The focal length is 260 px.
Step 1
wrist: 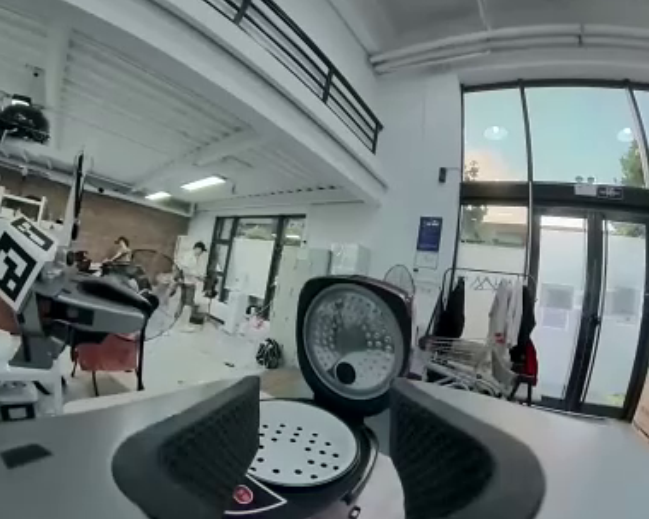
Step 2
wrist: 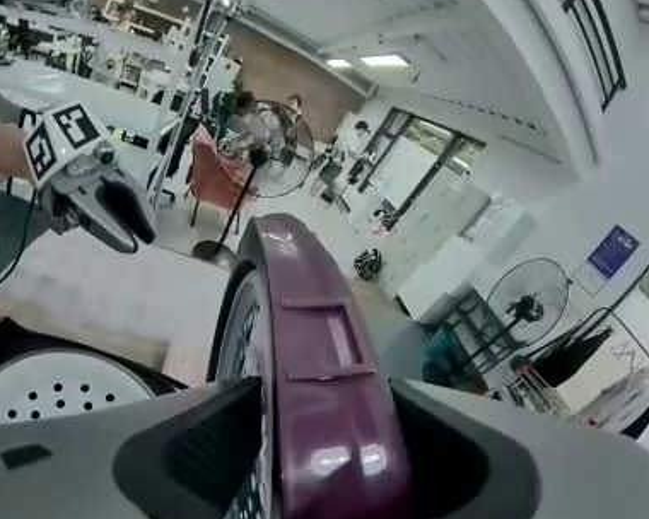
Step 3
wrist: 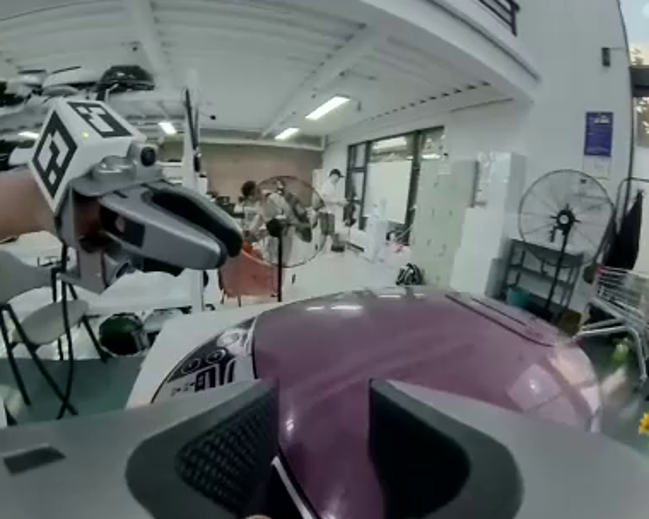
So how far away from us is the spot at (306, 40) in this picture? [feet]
7.1 ft.
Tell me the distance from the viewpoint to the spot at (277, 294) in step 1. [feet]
13.0 ft.
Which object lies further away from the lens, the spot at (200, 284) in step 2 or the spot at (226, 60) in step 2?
The spot at (226, 60) in step 2.
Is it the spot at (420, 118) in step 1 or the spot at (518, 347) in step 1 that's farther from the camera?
The spot at (420, 118) in step 1.
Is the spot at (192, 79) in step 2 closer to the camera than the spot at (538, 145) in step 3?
Yes.
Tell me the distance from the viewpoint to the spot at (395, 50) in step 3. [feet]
7.4 ft.
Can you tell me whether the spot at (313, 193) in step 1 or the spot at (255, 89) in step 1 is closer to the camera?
The spot at (255, 89) in step 1.
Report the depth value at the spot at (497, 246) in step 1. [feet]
9.4 ft.
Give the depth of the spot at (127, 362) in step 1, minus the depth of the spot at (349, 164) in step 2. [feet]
-10.3 ft.
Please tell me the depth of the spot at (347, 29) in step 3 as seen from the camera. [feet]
6.4 ft.
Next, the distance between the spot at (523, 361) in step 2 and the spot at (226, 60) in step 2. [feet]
23.2 ft.
